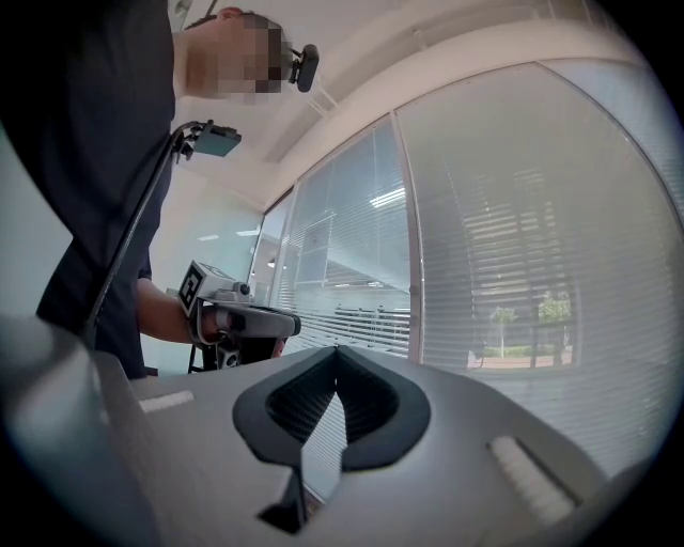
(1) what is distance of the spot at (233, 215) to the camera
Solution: The spot at (233, 215) lies at roughly 1619mm from the camera.
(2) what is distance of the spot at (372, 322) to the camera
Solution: The spot at (372, 322) lies at roughly 567mm from the camera.
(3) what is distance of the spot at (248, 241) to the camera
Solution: The spot at (248, 241) lies at roughly 1742mm from the camera.
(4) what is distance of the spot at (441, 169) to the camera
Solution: The spot at (441, 169) lies at roughly 482mm from the camera.
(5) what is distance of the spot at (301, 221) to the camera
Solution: The spot at (301, 221) lies at roughly 1129mm from the camera.
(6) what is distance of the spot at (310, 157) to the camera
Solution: The spot at (310, 157) lies at roughly 1337mm from the camera.
